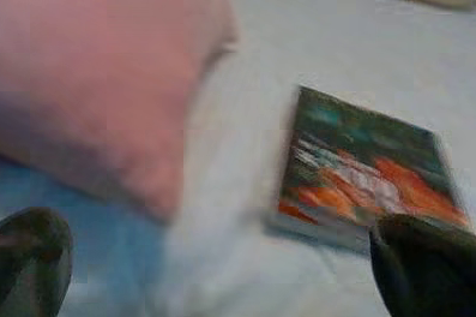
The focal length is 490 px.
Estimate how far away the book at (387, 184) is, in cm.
39.1
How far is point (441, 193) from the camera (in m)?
0.382
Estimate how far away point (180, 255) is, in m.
0.310
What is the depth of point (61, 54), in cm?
25.2
